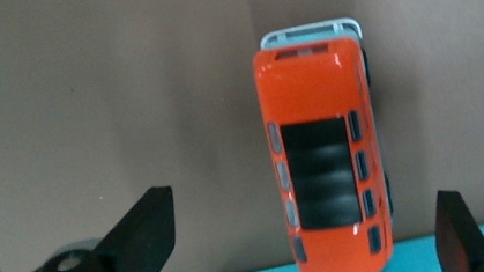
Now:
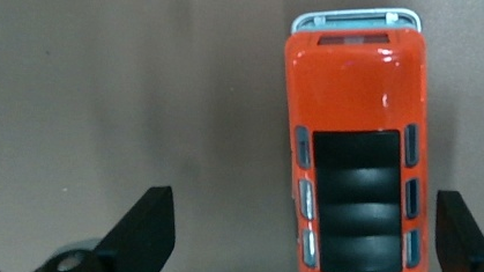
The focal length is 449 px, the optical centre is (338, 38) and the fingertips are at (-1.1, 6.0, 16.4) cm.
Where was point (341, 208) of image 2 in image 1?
[310, 180]
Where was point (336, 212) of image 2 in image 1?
[307, 183]
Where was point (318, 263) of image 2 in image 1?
[298, 223]
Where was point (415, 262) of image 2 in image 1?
[372, 213]
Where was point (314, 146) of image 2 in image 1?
[282, 136]
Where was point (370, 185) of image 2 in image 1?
[328, 160]
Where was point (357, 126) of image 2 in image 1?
[312, 116]
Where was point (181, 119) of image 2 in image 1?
[186, 129]
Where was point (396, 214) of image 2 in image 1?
[352, 179]
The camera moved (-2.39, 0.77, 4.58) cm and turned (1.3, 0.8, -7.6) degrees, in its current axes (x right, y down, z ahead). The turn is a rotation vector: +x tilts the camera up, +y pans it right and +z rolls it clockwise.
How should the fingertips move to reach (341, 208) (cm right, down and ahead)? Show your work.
Same point in image 1: (310, 180)
Lens distortion: small
Without the rotation = (310, 180) rotated by (-1.3, -0.8, 7.6) degrees = (284, 186)
Disparity in x = 284 - 341 = -57 px
Pixels from centre = 284 - 338 = -54 px
Depth = (focal length · move right - pixels from centre · move ahead) / disparity = (449 · (-2.39) - (-54) · 4.58) / (-57) = (-1073.11 - (-247.32)) / (-57) = -825.79 / (-57) = 14.5 cm
Right of the camera = (x - centre x) · depth / focal length = (341 - 338) · 14.5 / 449 = 0.1 cm
Down from the camera = (y - centre y) · depth / focal length = (208 - 38) · 14.5 / 449 = 5.5 cm
Offset = (right, down, depth) - fingertips = (0.1, 5.5, 14.5) - (-1.1, 6.0, 16.4) = (1.2, -0.5, -1.9) cm
Between the fingers? yes
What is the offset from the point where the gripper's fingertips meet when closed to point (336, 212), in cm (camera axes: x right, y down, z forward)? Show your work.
Same point in image 1: (307, 183)
Lens distortion: small
Without the rotation = (307, 183) rotated by (-1.3, -0.8, 7.6) degrees = (281, 189)
Disparity in x = 281 - 336 = -55 px
Pixels from centre = 281 - 338 = -57 px
Depth = (focal length · move right - pixels from centre · move ahead) / disparity = (449 · (-2.39) - (-57) · 4.58) / (-55) = (-1073.11 - (-261.06)) / (-55) = -812.05 / (-55) = 14.8 cm
Right of the camera = (x - centre x) · depth / focal length = (336 - 338) · 14.8 / 449 = -0.1 cm
Down from the camera = (y - centre y) · depth / focal length = (212 - 38) · 14.8 / 449 = 5.7 cm
Offset = (right, down, depth) - fingertips = (-0.1, 5.7, 14.8) - (-1.1, 6.0, 16.4) = (1.0, -0.3, -1.6) cm
Between the fingers? yes
